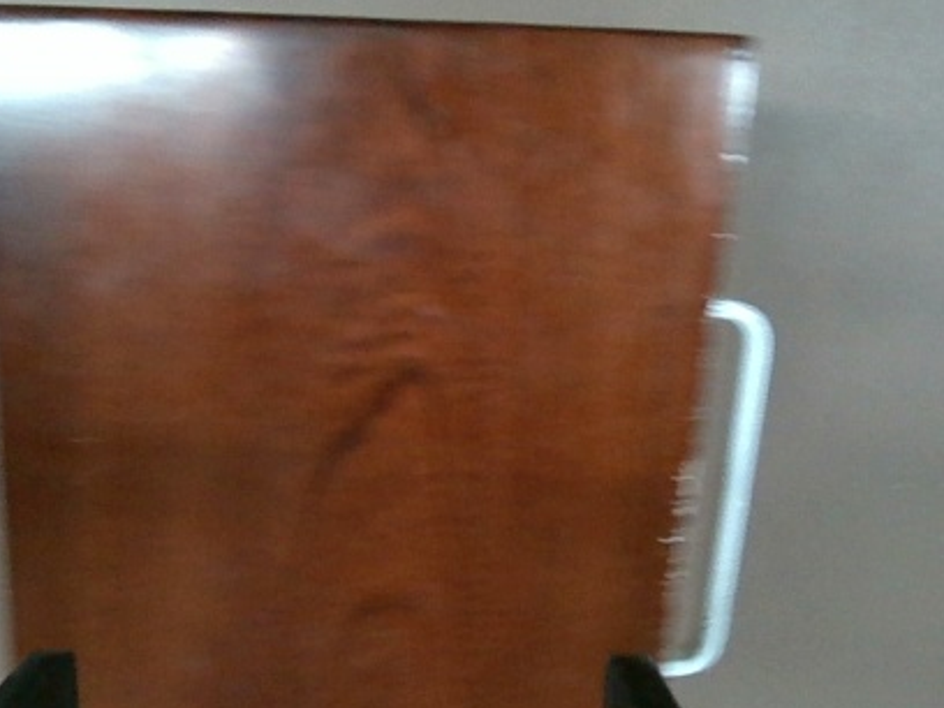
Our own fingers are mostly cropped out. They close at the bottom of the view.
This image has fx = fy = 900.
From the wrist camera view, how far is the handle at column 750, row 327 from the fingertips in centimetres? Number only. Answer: 40.8
